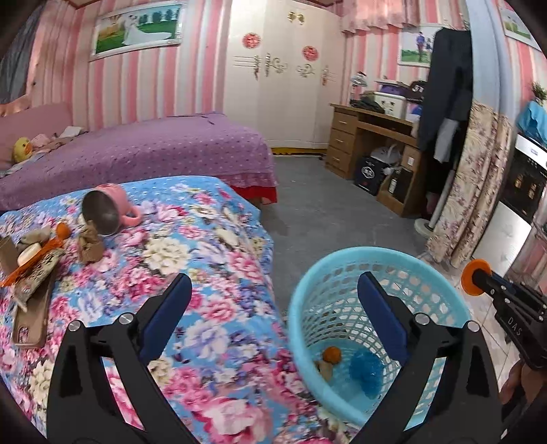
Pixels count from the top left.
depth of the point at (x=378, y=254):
0.3m
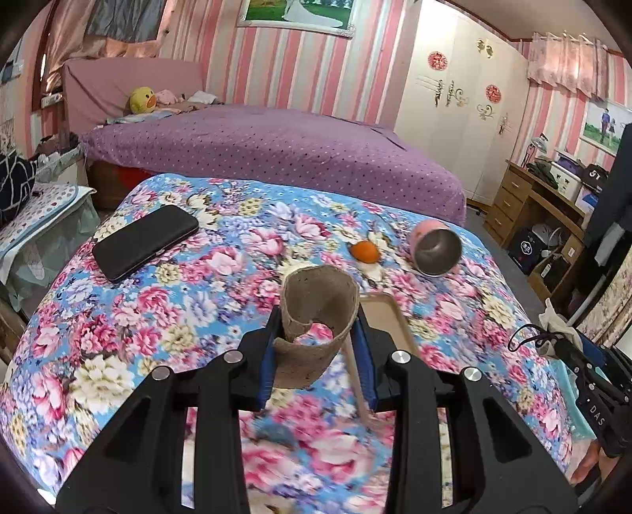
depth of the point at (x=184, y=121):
1.1m
